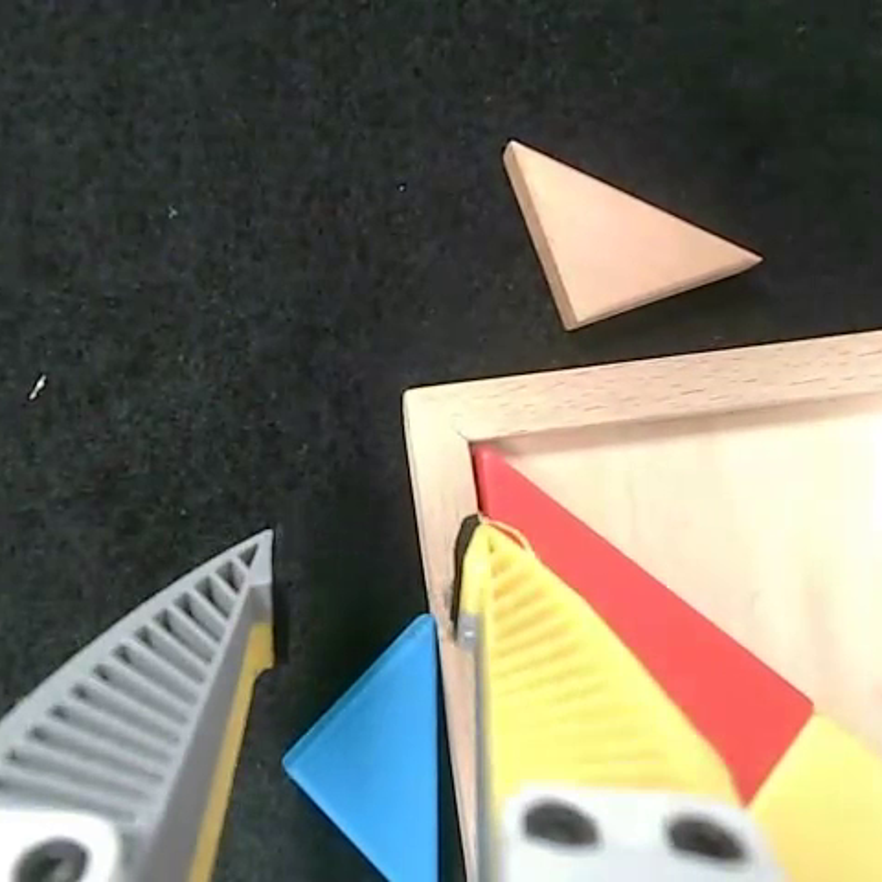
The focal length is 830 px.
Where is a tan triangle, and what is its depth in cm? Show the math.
Location: (620, 237)
Opposite edges: (574, 328), (636, 197)
Size in the image = √((636 - 574)² + (328 - 197)²) = 145 px
Actual size ≈ 2.6 cm
Distance from the camera = focal length × actual size / size in the image = 830 × 2.6 / 145 = 14.9 cm
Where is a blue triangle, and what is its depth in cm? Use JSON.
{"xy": [372, 754], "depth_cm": 13.3}
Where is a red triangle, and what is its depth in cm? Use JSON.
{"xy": [673, 623], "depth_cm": 13.6}
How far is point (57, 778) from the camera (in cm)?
8.1
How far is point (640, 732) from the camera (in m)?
0.088
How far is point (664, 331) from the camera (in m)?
0.152
